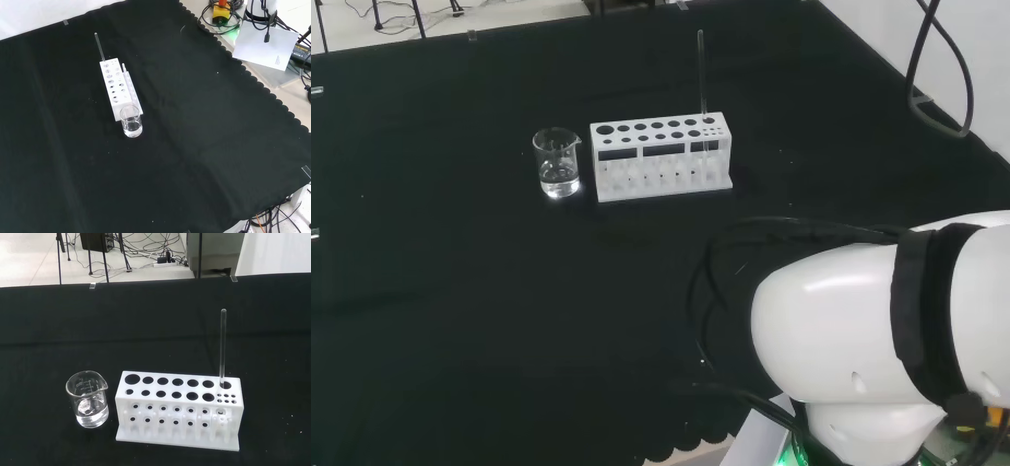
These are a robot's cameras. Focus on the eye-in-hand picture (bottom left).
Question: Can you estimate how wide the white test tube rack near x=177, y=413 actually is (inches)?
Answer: My estimate is 5.2 inches.

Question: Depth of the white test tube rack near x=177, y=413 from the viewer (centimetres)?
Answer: I'd estimate 54.7 centimetres.

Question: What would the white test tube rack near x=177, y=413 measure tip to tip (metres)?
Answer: Best guess, 0.227 metres.

